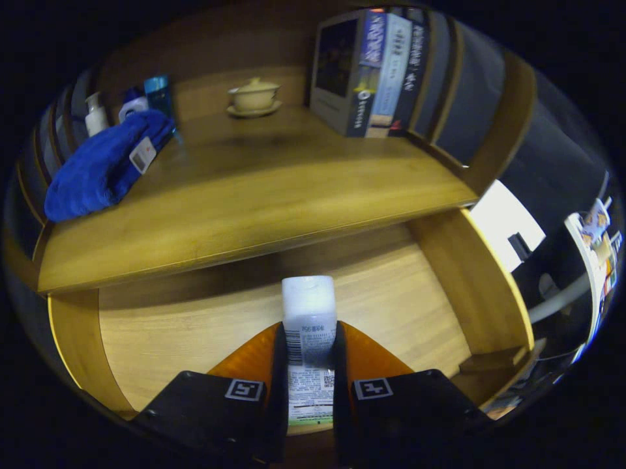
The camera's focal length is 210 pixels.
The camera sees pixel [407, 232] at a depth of 29.5 cm.
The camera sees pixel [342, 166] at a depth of 22.9 cm.
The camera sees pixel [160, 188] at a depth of 19.4 cm.
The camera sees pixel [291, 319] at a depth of 12.1 cm.
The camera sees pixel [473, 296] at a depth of 19.3 cm.
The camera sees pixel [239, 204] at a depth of 18.5 cm.
